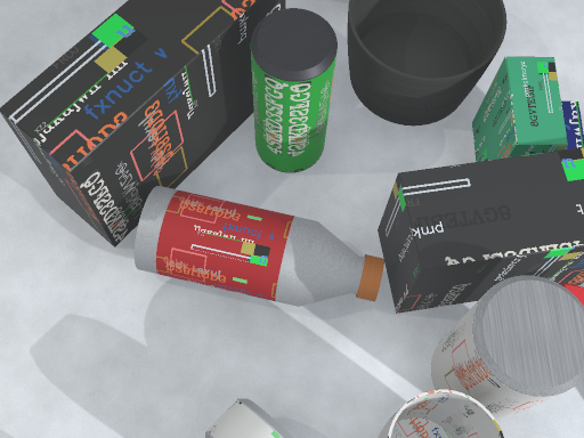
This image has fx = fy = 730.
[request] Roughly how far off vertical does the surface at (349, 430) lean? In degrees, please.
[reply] ~90 degrees
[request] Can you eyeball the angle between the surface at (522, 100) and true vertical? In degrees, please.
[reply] ~90 degrees
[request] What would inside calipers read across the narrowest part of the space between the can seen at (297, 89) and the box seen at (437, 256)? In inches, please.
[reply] ~2.7 inches
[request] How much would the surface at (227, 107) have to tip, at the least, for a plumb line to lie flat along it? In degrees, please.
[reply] ~0 degrees
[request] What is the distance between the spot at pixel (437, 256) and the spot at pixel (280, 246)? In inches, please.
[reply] ~4.0 inches
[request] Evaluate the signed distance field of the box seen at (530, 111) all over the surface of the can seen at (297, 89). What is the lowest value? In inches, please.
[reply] ~4.6 inches
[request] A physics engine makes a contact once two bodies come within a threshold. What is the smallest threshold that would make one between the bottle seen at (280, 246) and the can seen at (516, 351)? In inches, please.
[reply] ~2.0 inches
